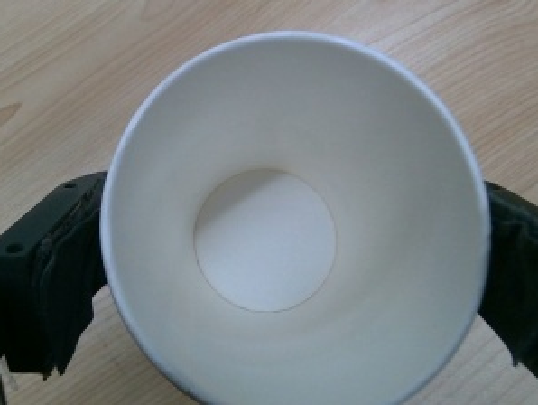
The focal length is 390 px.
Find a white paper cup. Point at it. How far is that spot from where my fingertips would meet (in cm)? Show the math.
Where the fingertips would meet: at (267, 194), depth ≈ 11.2 cm
White paper cup: at (295, 223), depth ≈ 14.2 cm
Forward = object depth - fingertip depth = 14.2 - 11.2 = 3.0 cm
Right of the fingertips ≈ 1.3 cm
Down from the fingertips ≈ 1.1 cm
Straight-line distance = √(forward² + right² + down²) = √(3.0² + 1.3² + 1.1²) = 3.4 cm
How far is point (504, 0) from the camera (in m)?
0.169
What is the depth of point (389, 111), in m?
0.076
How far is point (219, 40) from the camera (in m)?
0.168
